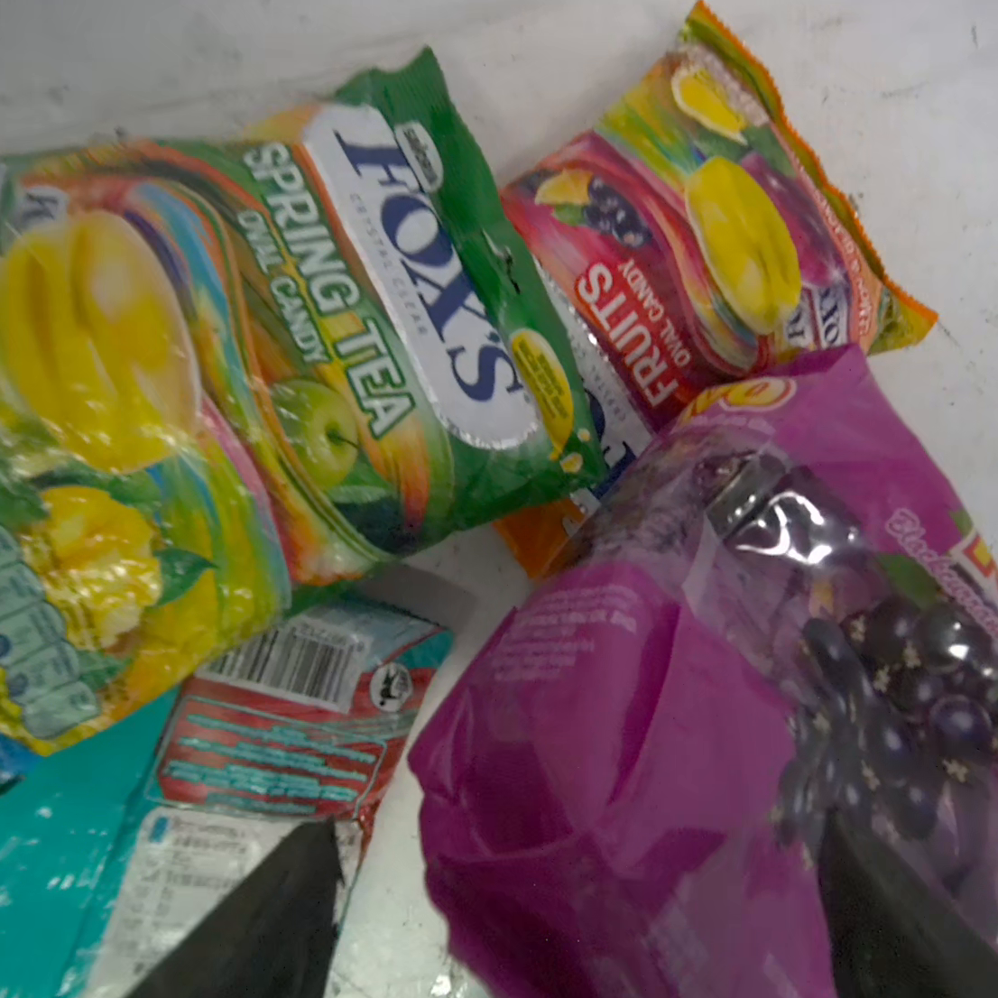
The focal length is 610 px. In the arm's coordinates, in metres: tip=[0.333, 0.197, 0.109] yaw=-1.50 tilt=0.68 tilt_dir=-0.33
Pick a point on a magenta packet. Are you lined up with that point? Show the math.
Magenta packet: pixel (607, 707)
Where the gripper would land if lowered vertically: (577, 849)
Offset right in the picture ≈ 0.006 m
Offset up in the picture ≈ 0.020 m
Picture right, in the arm's axes = (cos(yaw), sin(yaw)) = (cos(-1.50), sin(-1.50)) = (0.071, -0.997)
Picture up, in the arm's axes = (-sin(yaw), cos(yaw)) = (0.997, 0.071)
Move = offset right × picture right + offset up × picture up = 0.006 × (0.071, -0.997) + 0.020 × (0.997, 0.071) = (0.020, -0.005) m
New position = tip + move = (0.333, 0.197) + (0.020, -0.005) = (0.353, 0.192) m
Distance to move = √(0.020² + (-0.005)²) = 0.021 m
Lined up (within 0.02 m)? 0.021 ≥ 0.02, so no
